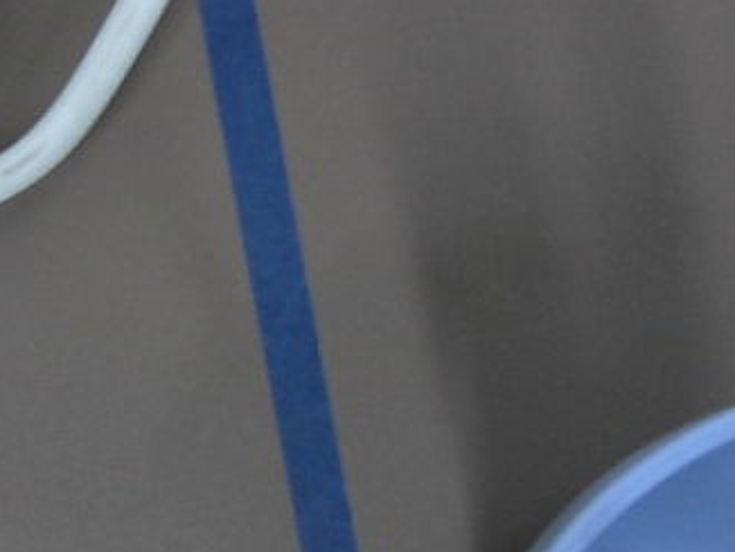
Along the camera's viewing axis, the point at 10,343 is 18.7 cm out.
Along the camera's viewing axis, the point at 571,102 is 18.7 cm out.
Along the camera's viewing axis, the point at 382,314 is 18.8 cm out.
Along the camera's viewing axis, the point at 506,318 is 18.9 cm out.
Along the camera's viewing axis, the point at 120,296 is 18.7 cm out.
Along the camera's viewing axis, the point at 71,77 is 18.5 cm out.
